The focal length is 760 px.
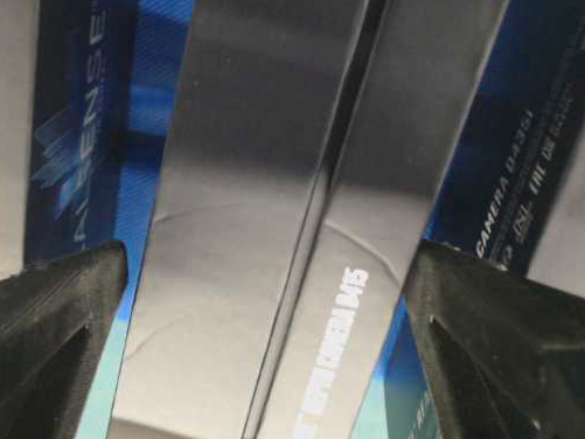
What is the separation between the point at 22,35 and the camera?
0.14 m

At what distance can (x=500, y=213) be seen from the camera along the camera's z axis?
6.93 inches

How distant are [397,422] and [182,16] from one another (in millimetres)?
139

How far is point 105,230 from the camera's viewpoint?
23.8cm

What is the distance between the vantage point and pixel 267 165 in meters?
0.15

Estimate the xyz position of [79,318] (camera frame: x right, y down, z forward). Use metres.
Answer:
(-0.038, 0.018, 0.134)

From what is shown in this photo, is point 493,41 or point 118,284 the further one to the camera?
point 118,284

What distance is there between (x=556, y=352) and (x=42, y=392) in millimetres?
81

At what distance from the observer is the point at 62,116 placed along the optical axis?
17.0cm

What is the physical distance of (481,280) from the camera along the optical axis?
0.394 feet

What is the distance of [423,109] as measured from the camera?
14.3cm

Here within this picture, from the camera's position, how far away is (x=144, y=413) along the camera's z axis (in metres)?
0.17

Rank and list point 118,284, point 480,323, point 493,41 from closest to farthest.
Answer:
point 480,323 < point 493,41 < point 118,284

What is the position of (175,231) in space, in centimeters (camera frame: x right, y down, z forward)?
(-2.4, 0.3, 15.5)

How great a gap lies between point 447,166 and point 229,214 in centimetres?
4.4

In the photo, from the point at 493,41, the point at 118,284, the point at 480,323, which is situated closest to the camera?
the point at 480,323

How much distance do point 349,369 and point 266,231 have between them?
0.120ft

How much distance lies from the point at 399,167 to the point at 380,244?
0.65 inches

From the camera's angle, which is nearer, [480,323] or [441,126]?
[480,323]

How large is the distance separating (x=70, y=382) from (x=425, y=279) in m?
0.07

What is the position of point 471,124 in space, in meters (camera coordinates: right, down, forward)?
(0.053, -0.028, 0.227)

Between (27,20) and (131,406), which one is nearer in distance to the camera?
(27,20)

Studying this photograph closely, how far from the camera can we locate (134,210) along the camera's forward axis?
0.826 ft
